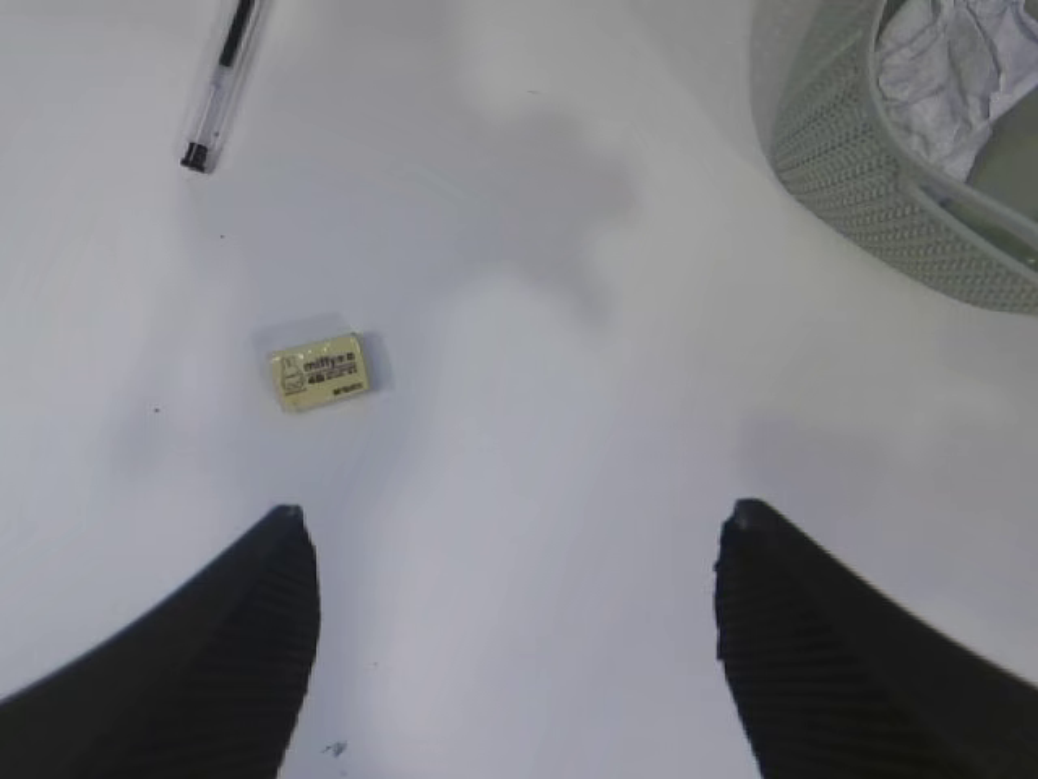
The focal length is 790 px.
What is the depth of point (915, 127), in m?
0.297
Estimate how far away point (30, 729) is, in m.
0.066
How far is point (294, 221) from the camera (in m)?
0.297
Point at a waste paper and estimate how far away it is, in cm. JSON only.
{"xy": [941, 67], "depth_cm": 29.4}
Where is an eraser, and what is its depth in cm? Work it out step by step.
Location: (320, 370)
Endpoints: (275, 385), (364, 362)
Apparent size = √((364 - 275)² + (385 - 362)²) = 92 px
Actual size ≈ 3.2 cm
Depth = focal length · actual size / apparent size = 790 · 3.2 / 92 = 27.5 cm
